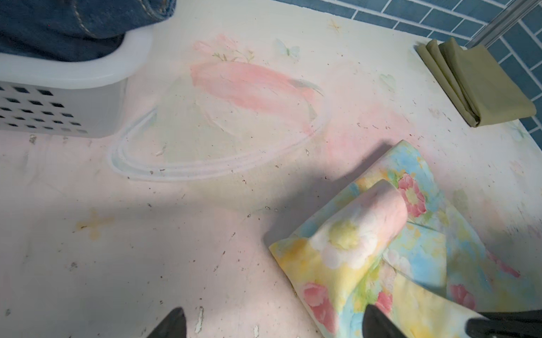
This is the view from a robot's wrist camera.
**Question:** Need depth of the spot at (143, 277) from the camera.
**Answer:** 17.6 centimetres

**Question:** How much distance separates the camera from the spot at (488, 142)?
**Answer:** 47.3 centimetres

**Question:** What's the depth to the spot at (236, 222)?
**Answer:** 21.9 centimetres

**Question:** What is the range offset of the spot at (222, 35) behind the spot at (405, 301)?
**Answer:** 11.5 centimetres

